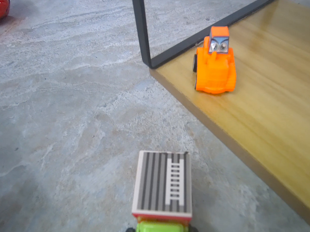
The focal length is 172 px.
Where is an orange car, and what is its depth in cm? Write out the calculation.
Location: (216, 66)
Opposite edges: (194, 61), (234, 59)
Apparent size = √((234 - 194)² + (61 - 59)²) = 40 px
True size ≈ 3.1 cm
Depth = focal length × true size / apparent size = 172 × 3.1 / 40 = 13.3 cm
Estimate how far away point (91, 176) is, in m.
0.12
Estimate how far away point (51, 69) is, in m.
0.19
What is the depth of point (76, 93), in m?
0.17
